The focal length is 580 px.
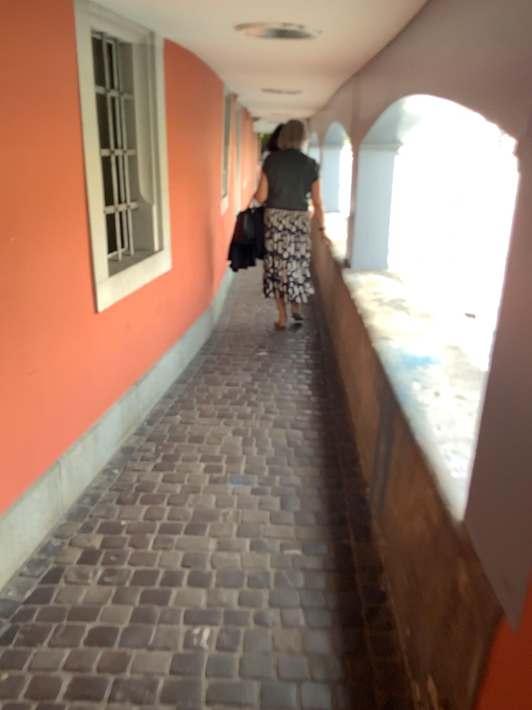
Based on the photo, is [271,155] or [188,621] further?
[271,155]

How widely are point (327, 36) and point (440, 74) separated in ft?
3.98

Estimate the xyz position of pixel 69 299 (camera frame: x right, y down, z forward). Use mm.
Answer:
(-780, -190, 2330)

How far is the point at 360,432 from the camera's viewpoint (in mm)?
2932

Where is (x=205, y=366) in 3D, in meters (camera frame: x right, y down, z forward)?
(-0.41, 0.13, 4.05)

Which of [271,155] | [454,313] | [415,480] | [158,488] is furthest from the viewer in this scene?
[271,155]

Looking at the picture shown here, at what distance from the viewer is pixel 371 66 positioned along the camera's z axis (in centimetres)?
327

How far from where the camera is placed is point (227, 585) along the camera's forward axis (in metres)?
2.06

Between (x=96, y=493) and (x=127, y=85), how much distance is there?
2.13 meters

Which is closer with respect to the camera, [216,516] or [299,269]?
[216,516]

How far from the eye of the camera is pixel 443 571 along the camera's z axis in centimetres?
145

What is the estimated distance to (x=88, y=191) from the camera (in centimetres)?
244

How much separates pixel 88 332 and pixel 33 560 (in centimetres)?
93

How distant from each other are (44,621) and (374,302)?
2.34 meters

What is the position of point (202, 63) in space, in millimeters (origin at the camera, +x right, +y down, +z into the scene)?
(-397, -1794, 3703)

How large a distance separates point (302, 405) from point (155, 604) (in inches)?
67.4

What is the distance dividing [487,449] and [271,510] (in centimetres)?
140

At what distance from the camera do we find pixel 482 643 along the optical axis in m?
1.19

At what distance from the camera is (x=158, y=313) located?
3.42 metres

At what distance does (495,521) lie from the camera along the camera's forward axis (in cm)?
117

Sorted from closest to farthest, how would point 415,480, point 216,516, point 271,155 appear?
point 415,480, point 216,516, point 271,155

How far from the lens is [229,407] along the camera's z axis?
3412 millimetres

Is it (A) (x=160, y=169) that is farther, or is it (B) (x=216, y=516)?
(A) (x=160, y=169)
